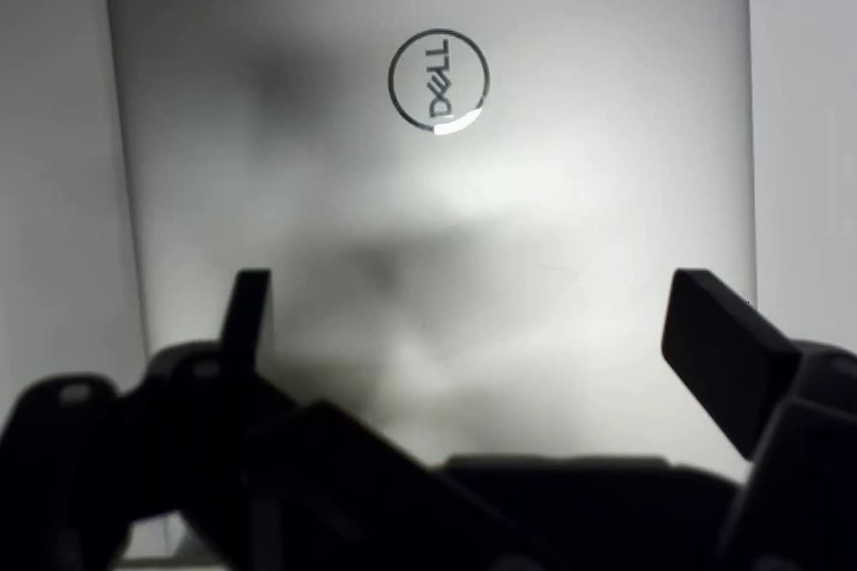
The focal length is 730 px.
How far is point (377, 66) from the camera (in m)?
0.250
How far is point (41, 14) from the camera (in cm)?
25.7
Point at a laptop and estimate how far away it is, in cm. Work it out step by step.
Position in the image: (438, 192)
Opposite edges: (129, 164), (751, 164)
Size in pixels = 751 - 129 = 622 px
Physical size ≈ 21.8 cm
Depth = focal length · physical size / size in pixels = 730 · 21.8 / 622 = 25.6 cm
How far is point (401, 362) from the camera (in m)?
0.264
